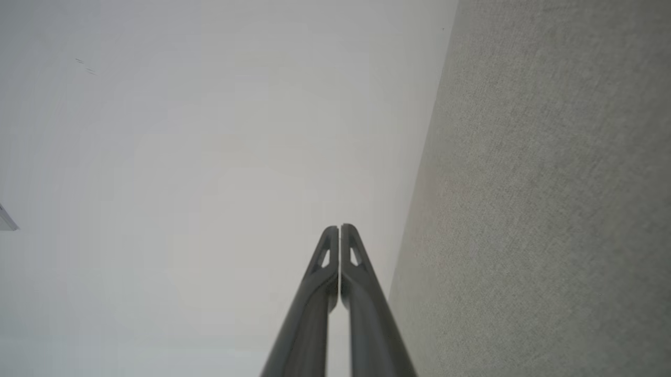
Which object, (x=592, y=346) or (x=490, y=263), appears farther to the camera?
(x=490, y=263)

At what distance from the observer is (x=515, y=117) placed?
7.25 inches

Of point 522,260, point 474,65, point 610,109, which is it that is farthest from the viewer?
point 474,65

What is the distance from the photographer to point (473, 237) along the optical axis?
0.772ft

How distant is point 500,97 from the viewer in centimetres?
20.2

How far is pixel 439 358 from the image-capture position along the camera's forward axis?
0.978ft

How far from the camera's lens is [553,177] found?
15.2 cm

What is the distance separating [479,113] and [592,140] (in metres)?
0.112

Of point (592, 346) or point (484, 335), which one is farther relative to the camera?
point (484, 335)

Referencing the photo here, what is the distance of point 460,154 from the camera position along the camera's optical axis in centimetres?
26.6

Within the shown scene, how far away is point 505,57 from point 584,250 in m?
0.152

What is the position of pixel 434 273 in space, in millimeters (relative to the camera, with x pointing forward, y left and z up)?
(316, -123, -105)

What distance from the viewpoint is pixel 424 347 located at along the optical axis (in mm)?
340

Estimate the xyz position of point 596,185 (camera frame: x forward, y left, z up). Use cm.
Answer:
(12.6, -13.4, 0.2)

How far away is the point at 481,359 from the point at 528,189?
0.155 metres

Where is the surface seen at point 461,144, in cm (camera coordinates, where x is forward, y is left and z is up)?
(26.5, -13.1, 4.5)

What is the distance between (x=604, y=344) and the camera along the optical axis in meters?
0.121

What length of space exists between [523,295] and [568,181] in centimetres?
8.3

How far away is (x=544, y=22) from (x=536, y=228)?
0.133m

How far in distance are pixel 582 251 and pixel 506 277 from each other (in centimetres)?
6.6

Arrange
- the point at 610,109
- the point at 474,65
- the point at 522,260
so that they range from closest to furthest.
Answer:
the point at 610,109, the point at 522,260, the point at 474,65

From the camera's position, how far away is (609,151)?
12.0cm

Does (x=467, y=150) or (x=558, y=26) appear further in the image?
(x=467, y=150)
